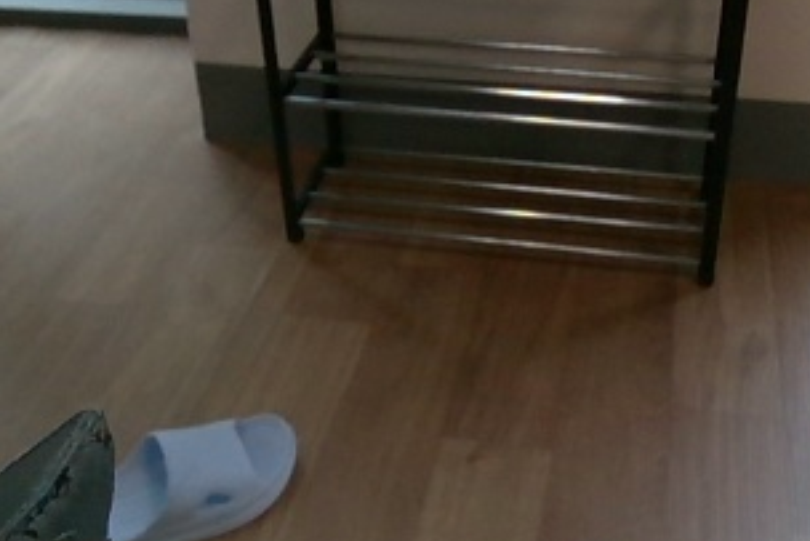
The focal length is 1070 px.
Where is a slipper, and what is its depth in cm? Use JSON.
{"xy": [190, 483], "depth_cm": 84.4}
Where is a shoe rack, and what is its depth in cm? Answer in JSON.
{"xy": [326, 102], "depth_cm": 132.2}
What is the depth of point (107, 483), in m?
0.10
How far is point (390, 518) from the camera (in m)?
0.87
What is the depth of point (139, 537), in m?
0.81
